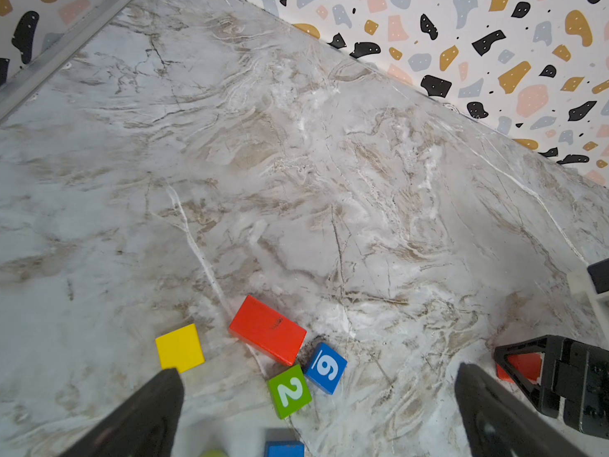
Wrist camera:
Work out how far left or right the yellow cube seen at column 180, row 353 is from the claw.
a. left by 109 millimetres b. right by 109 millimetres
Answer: a
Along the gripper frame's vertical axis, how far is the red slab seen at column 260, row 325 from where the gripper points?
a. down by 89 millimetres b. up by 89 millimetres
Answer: a
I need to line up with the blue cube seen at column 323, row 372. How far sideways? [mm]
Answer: right by 5 millimetres
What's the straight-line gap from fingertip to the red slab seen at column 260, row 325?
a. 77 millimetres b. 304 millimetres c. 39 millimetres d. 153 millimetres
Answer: d
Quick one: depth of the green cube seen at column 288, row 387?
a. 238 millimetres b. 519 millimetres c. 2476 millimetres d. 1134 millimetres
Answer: a
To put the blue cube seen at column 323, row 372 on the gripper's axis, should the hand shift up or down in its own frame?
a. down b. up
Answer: a
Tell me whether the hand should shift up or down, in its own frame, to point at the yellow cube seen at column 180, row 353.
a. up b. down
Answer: b
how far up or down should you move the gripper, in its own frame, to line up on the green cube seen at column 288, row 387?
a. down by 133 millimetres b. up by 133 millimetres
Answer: a
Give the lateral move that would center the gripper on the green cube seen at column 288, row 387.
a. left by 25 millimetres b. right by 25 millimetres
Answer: a
